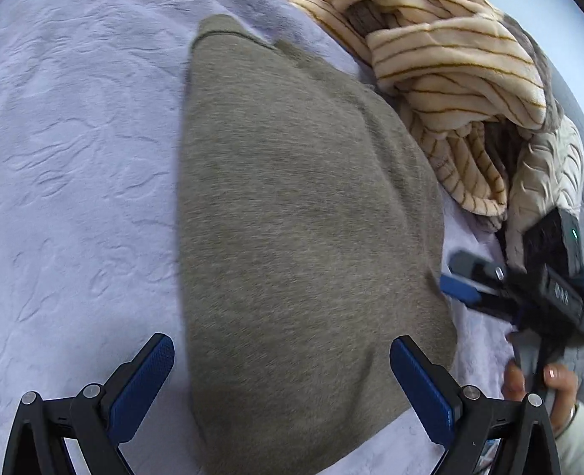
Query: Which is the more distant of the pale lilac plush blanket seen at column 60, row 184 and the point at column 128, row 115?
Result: The point at column 128, row 115
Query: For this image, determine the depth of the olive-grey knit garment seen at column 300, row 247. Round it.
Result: 13 cm
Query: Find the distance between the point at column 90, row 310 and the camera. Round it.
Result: 9 cm
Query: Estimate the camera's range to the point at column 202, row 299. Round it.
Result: 12 cm
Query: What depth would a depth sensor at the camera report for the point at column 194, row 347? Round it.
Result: 11 cm
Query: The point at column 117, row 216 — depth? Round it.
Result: 11 cm
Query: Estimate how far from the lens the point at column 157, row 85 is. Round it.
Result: 13 cm
